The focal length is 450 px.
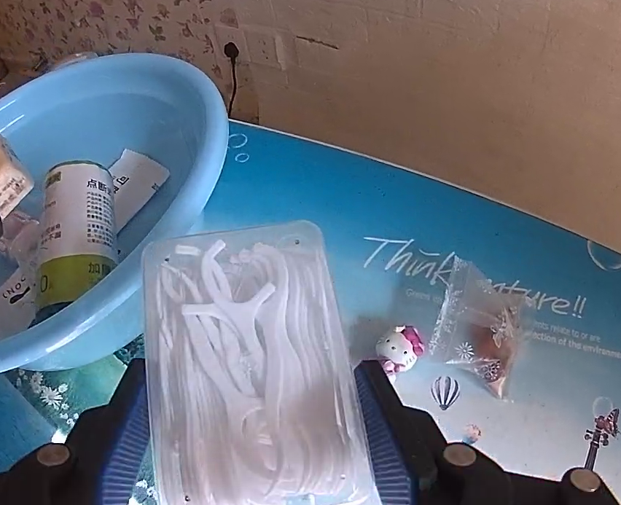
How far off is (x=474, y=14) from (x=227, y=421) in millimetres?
680

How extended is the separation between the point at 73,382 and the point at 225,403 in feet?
0.65

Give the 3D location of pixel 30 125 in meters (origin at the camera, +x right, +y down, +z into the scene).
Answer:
(-0.228, -0.107, 0.304)

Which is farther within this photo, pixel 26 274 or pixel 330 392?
pixel 26 274

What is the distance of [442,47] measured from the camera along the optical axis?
66.0 centimetres

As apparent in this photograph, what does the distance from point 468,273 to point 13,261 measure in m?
0.32

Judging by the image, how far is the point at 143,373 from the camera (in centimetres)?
10.8

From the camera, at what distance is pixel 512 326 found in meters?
0.24

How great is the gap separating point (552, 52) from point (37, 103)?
26.09 inches

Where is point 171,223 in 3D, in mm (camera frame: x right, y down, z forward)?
(-60, -13, 188)

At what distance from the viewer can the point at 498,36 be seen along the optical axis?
585 mm

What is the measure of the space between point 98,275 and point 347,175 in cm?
19.9

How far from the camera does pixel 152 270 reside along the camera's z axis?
0.12 meters

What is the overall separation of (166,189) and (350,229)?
14.5 centimetres

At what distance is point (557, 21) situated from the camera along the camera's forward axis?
0.51m

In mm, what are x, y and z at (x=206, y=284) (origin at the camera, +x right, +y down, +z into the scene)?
(-29, 9, 122)

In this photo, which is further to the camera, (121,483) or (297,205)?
(297,205)

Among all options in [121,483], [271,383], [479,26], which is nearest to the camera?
[121,483]

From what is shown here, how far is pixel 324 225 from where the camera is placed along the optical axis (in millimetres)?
308

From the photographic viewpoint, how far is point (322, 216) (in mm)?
313

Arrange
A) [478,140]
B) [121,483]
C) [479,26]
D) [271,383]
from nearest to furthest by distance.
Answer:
[121,483], [271,383], [479,26], [478,140]

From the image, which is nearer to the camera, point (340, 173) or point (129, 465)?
point (129, 465)

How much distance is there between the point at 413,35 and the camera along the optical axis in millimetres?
671
